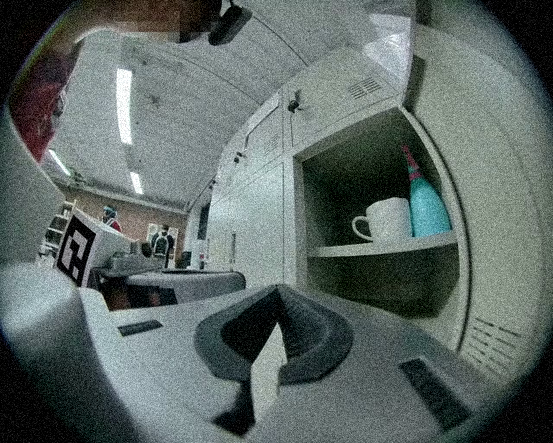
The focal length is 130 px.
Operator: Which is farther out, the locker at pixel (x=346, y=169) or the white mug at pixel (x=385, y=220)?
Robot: Farther: the locker
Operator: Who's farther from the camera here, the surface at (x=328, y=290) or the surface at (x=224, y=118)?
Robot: The surface at (x=224, y=118) is the more distant one.
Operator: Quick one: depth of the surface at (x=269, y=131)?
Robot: Roughly 40.9 cm.
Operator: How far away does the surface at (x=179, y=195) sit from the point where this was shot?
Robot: I'd estimate 362.4 cm.
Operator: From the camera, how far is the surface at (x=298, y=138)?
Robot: It's 29.2 cm away.
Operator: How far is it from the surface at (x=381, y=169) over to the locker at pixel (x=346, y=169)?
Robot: Roughly 10.9 cm in a straight line.
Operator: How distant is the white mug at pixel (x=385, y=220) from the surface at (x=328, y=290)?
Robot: Best guess: 27.3 cm.
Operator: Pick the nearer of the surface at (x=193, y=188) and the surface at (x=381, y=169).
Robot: The surface at (x=381, y=169), it seems.
